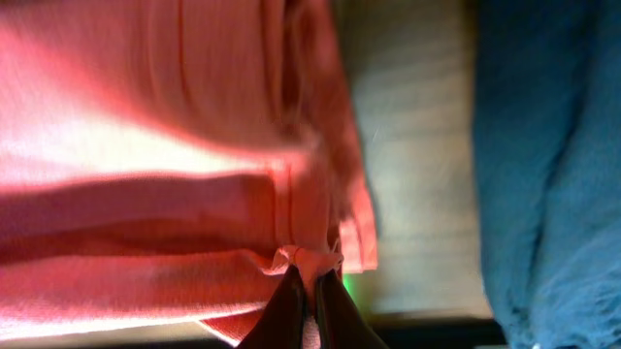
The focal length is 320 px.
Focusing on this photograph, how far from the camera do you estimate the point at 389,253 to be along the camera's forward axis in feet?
0.543

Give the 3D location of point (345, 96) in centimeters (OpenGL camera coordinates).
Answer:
(1.1, 2.2, -9.0)

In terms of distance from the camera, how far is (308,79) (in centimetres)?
8.3

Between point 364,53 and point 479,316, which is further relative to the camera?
point 479,316

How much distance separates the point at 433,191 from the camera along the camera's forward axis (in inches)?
4.96

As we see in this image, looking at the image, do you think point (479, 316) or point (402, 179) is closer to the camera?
point (402, 179)

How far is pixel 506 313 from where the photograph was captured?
158 millimetres

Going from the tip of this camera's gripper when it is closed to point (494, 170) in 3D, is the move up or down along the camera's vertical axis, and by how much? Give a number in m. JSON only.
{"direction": "up", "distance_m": 0.036}

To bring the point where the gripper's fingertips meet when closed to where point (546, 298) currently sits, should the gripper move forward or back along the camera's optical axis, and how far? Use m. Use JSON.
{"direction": "forward", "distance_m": 0.035}

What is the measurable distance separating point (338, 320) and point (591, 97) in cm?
6.2

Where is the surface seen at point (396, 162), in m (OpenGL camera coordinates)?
(0.032, 0.004, -0.113)

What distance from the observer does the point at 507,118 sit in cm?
6.7

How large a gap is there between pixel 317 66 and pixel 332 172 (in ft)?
0.135

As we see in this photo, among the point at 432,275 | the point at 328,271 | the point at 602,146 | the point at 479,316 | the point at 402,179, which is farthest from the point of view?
the point at 479,316

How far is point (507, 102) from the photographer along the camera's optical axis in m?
0.065

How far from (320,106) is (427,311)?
0.209 m

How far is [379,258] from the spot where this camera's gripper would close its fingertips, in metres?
0.085

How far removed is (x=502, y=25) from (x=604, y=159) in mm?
38

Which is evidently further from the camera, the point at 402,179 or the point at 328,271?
the point at 402,179

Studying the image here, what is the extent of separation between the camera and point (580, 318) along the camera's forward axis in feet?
0.517

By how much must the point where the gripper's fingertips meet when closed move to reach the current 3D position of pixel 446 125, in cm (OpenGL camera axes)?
(4.5, 5.0, -0.5)

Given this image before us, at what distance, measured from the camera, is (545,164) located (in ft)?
0.240

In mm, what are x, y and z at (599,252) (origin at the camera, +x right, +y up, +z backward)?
(96, -26, -103)

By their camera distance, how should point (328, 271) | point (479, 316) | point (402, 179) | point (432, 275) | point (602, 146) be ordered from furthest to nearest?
1. point (479, 316)
2. point (432, 275)
3. point (402, 179)
4. point (328, 271)
5. point (602, 146)

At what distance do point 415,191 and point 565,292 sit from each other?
0.077 m

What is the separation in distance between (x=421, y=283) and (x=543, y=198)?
130 millimetres

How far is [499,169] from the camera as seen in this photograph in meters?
0.079
